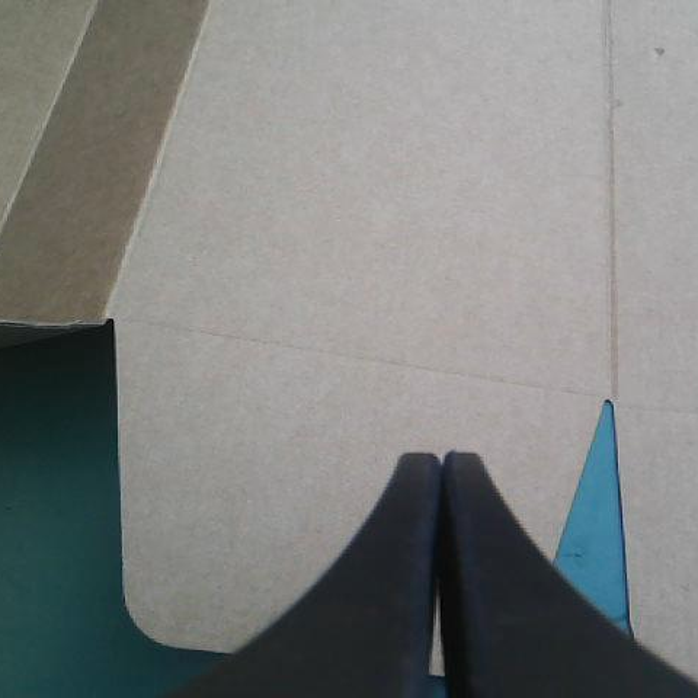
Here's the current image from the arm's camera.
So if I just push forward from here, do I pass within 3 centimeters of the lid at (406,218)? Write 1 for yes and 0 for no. 1
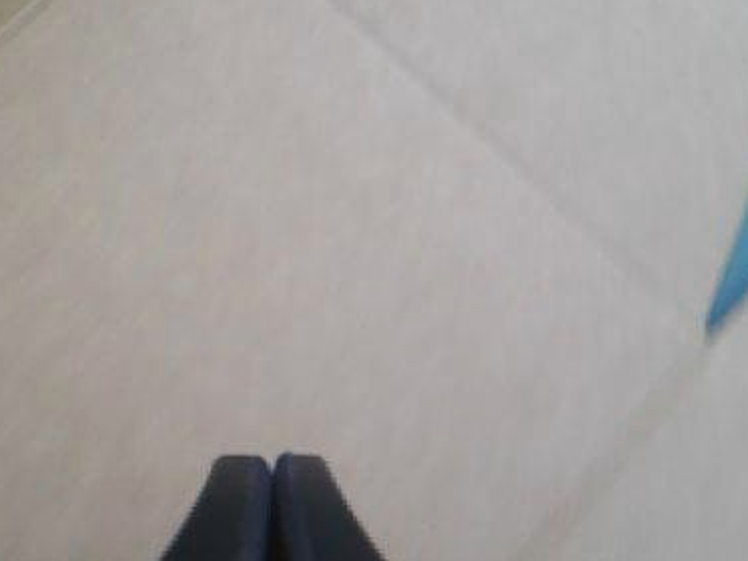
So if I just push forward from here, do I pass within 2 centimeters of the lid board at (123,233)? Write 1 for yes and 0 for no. 0
